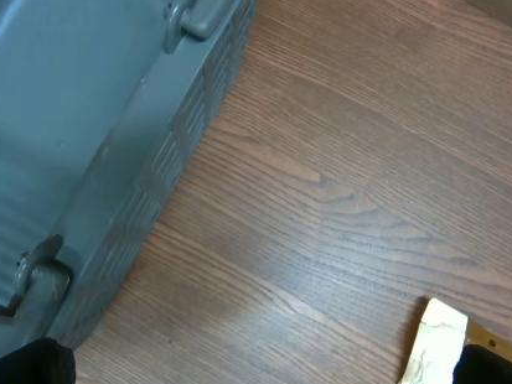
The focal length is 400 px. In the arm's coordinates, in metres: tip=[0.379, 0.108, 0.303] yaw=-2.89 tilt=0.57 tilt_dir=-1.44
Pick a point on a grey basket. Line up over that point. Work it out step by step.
Grey basket: at (42, 97)
Going straight down, the gripper lands at: (234, 287)
Error right in the picture ≈ -0.196 m
Error up in the picture ≈ 0.187 m
Picture right, in the arm's axes = (cos(yaw), sin(yaw)) = (cos(-2.89), sin(-2.89)) = (-0.969, -0.249)
Picture up, in the arm's axes = (-sin(yaw), cos(yaw)) = (0.249, -0.969)
Move = error right × picture right + error up × picture up = -0.196 × (-0.969, -0.249) + 0.187 × (0.249, -0.969) = (0.236, -0.132) m
Target = tip + move = (0.379, 0.108) + (0.236, -0.132) = (0.615, -0.024) m
Length of the move = √(0.236² + (-0.132)²) = 0.270 m
Lined up to begin with (within 0.02 m)? 0.270 ≥ 0.02, so no
